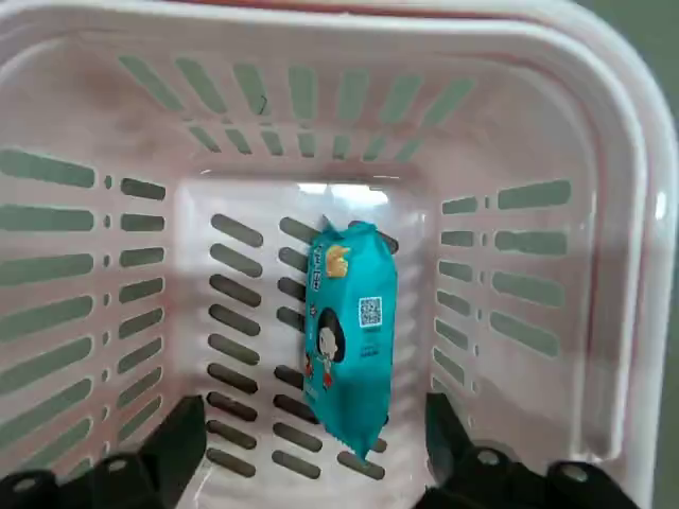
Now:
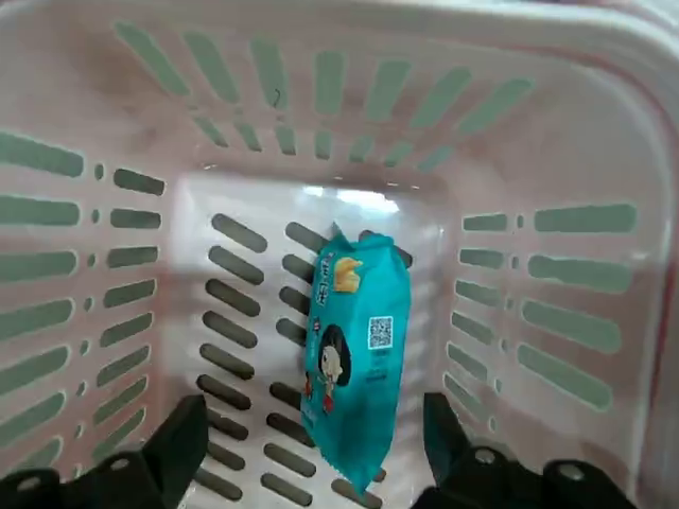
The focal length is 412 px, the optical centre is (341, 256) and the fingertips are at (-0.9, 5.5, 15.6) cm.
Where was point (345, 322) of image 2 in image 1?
[337, 305]
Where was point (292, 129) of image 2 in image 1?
[277, 133]
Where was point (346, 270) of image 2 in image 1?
[336, 257]
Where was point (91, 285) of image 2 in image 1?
[108, 283]
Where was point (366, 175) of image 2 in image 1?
[349, 169]
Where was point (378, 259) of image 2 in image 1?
[363, 244]
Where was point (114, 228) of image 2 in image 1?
[124, 232]
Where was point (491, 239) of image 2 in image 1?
[465, 220]
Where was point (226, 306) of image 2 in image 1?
[230, 299]
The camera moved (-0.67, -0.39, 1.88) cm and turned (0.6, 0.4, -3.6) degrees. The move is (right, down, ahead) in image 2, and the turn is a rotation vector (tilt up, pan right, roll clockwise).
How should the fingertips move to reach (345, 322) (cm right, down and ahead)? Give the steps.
Same point in image 1: (337, 305)
Lens distortion: small
With the camera's turn undone = (337, 305) rotated by (-0.6, -0.4, 3.6) degrees = (331, 309)
Shift in x = 331 - 345 = -14 px
Pixels from centre = 331 - 341 = -10 px
Depth = (focal length * move right - pixels from centre * move ahead) / shift = (412 * (-0.67) - (-10) * 1.88) / (-14) = (-276.04 - (-18.8)) / (-14) = -257.24 / (-14) = 18.4 cm
Right of the camera = (x - centre x) * depth / focal length = (345 - 341) * 18.4 / 412 = 0.2 cm
Down from the camera = (y - centre y) * depth / focal length = (322 - 256) * 18.4 / 412 = 2.9 cm
From the fingertips = (right, down, depth) - fingertips = (0.2, 2.9, 18.4) - (-0.9, 5.5, 15.6) = (1.1, -2.6, 2.8) cm
Is that point where the fingertips would close? no
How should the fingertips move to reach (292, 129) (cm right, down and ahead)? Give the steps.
Same point in image 1: (277, 133)
Lens distortion: small
With the camera's turn undone = (277, 133) rotated by (-0.6, -0.4, 3.6) degrees = (282, 134)
Shift in x = 282 - 292 = -10 px
Pixels from centre = 282 - 341 = -59 px
Depth = (focal length * move right - pixels from centre * move ahead) / shift = (412 * (-0.67) - (-59) * 1.88) / (-10) = (-276.04 - (-110.92)) / (-10) = -165.12 / (-10) = 16.5 cm
Right of the camera = (x - centre x) * depth / focal length = (292 - 341) * 16.5 / 412 = -2.0 cm
Down from the camera = (y - centre y) * depth / focal length = (129 - 256) * 16.5 / 412 = -5.1 cm
From the fingertips = (right, down, depth) - fingertips = (-2.0, -5.1, 16.5) - (-0.9, 5.5, 15.6) = (-1.1, -10.6, 0.9) cm
Is that point where the fingertips would close? no
